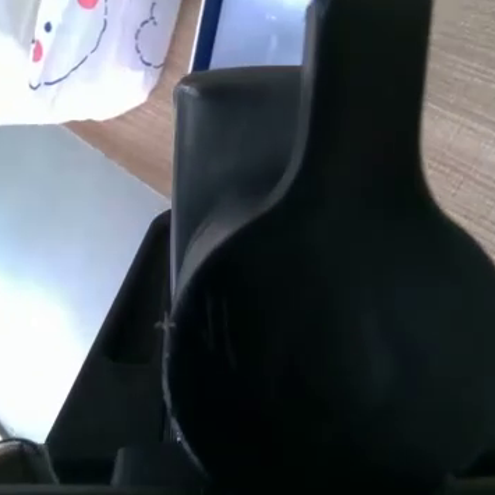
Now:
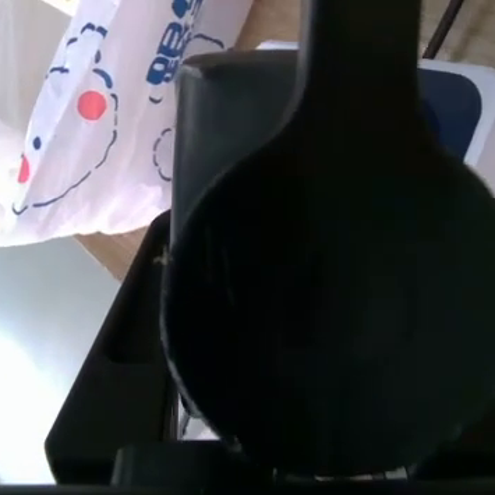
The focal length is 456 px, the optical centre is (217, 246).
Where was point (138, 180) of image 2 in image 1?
[124, 64]
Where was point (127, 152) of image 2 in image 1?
[115, 39]
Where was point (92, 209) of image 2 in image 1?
[89, 89]
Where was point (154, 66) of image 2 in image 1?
out of view
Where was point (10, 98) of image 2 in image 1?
[2, 4]
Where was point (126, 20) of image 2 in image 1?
out of view
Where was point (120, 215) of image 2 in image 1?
[111, 95]
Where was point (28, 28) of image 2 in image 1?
out of view
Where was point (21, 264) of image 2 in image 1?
out of view
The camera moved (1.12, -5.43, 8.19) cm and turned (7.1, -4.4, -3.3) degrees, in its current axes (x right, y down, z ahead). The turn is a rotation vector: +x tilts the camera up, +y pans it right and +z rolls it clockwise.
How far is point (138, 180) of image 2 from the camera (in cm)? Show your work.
Same point in image 1: (124, 64)
Lens distortion: small
With the camera's turn undone = (124, 64) rotated by (-7.1, 4.4, 3.3) degrees = (171, 125)
Shift in y = 125 - 180 = -55 px
Pixels from centre = 125 - 246 = -121 px
Depth = (focal length * move down - pixels from centre * move ahead) / shift = (456 * (-5.43) - (-121) * 8.19) / (-55) = (-2476.08 - (-990.99)) / (-55) = -1485.09 / (-55) = 27.0 cm
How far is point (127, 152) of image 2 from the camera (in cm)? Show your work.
Same point in image 1: (115, 39)
Lens distortion: small
With the camera's turn undone = (115, 39) rotated by (-7.1, 4.4, 3.3) degrees = (165, 102)
Shift in y = 102 - 152 = -50 px
Pixels from centre = 102 - 246 = -144 px
Depth = (focal length * move down - pixels from centre * move ahead) / shift = (456 * (-5.43) - (-144) * 8.19) / (-50) = (-2476.08 - (-1179.36)) / (-50) = -1296.72 / (-50) = 25.9 cm
